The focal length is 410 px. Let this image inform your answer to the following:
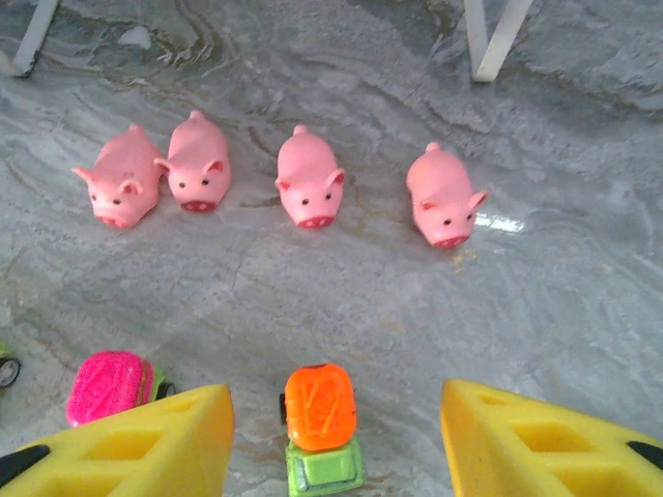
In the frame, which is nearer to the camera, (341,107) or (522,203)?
(522,203)

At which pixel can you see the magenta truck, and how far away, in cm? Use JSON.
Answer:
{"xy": [109, 385], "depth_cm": 14.9}

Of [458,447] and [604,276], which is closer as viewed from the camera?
[458,447]

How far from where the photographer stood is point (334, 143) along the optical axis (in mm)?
229

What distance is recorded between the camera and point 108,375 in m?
0.150

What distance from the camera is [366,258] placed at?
204 mm

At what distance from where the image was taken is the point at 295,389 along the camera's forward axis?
147 mm

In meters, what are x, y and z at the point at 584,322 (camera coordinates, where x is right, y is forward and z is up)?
(0.121, 0.192, -0.035)

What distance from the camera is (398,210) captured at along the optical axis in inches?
8.39

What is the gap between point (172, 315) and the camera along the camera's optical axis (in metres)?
0.193

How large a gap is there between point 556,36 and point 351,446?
0.902 ft

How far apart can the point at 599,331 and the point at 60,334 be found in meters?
0.255

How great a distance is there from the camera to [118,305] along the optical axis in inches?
7.64

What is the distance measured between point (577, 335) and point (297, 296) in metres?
0.134

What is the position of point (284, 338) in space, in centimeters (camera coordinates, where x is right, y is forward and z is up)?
(-2.3, 18.9, -4.2)

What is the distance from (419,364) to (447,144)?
12.3 centimetres

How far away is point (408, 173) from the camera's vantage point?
0.679ft

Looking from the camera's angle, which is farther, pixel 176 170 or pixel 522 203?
pixel 522 203
